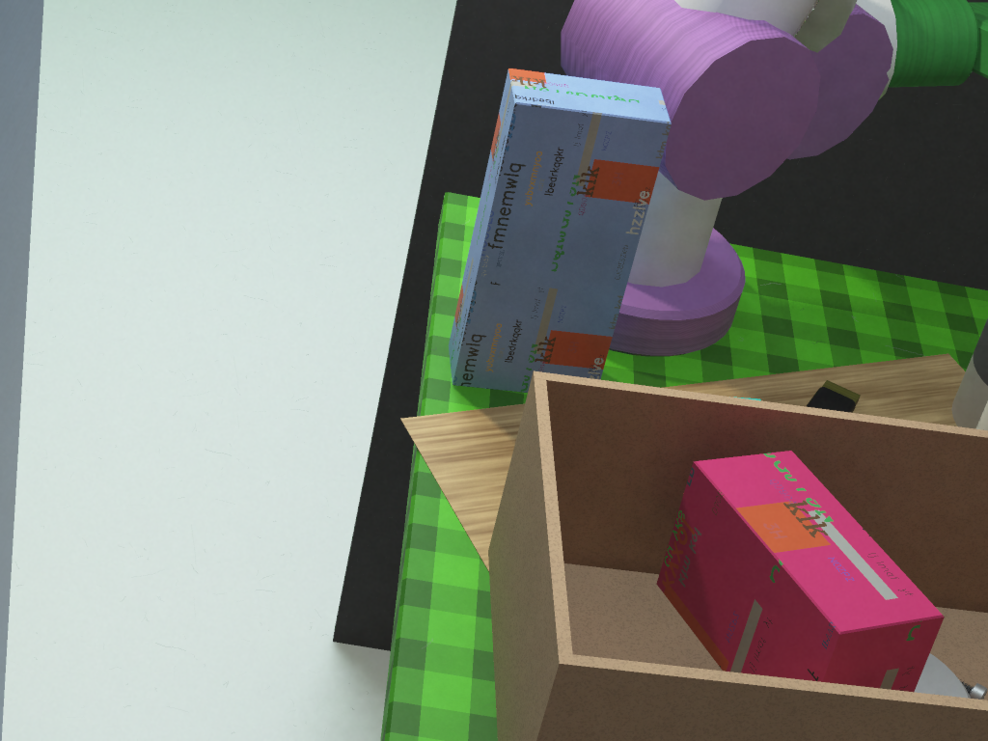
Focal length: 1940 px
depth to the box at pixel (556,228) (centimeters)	107
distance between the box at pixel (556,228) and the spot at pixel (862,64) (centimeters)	31
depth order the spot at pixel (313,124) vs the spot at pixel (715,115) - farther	spot at pixel (313,124)
